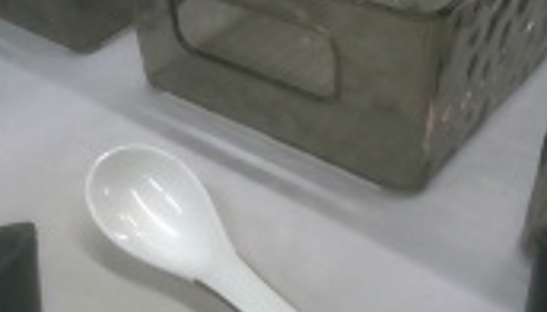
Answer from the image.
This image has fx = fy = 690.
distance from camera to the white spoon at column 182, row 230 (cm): 25.7
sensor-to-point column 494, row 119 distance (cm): 30.5
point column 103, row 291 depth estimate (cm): 24.0
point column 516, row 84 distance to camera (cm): 31.4
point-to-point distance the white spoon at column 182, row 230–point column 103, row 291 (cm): 3.7
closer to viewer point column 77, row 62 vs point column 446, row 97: point column 446, row 97
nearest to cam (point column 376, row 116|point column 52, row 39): point column 376, row 116
